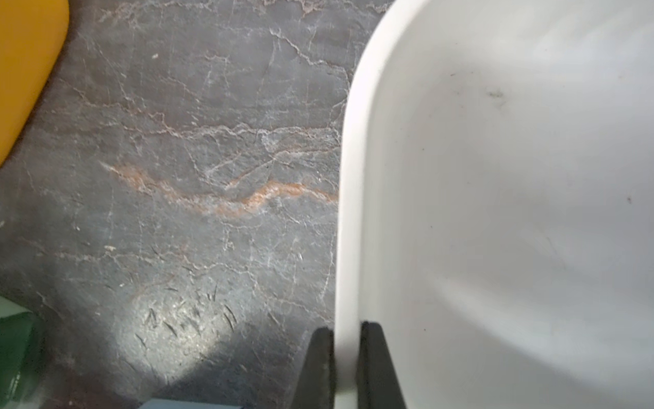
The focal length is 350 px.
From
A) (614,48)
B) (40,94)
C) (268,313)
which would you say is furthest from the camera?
(40,94)

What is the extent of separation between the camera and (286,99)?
17.7 centimetres

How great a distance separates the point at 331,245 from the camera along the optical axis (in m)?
0.174

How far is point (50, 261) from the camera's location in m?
0.214

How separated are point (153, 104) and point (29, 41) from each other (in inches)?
2.81

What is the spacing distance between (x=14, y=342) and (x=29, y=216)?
0.064 metres

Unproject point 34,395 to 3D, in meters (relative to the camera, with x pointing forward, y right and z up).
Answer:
(0.217, -0.163, -0.098)

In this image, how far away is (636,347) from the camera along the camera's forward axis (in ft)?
0.438

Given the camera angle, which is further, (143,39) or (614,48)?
(143,39)

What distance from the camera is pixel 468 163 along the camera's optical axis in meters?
0.137

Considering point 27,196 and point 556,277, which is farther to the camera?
point 27,196

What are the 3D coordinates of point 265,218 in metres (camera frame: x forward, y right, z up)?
(0.181, -0.031, -0.006)

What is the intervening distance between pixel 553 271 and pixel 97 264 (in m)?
0.228

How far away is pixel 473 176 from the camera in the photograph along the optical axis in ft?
0.450

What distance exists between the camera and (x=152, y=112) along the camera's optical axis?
0.196 metres

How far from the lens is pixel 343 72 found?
0.560 feet

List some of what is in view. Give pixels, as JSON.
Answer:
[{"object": "white bin", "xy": [354, 180]}]

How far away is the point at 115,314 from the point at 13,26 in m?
0.151
